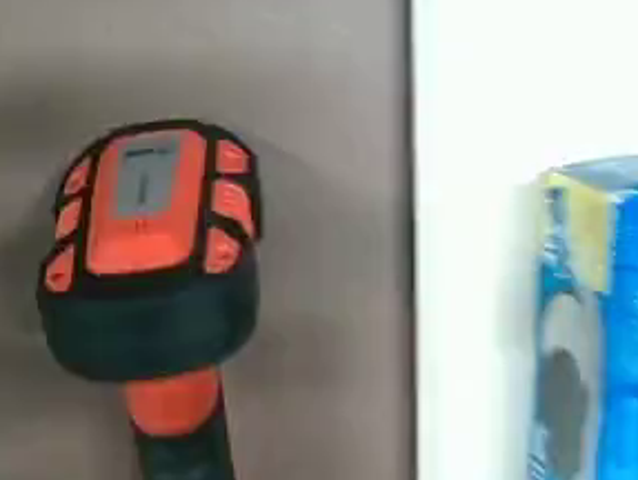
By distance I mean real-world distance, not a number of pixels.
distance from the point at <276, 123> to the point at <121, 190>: 7.7 cm
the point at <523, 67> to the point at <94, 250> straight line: 17.3 cm
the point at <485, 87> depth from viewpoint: 32.8 cm
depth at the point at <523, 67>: 32.6 cm
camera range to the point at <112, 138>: 31.1 cm
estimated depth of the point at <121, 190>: 27.4 cm
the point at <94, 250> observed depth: 25.4 cm
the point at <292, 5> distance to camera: 31.9 cm
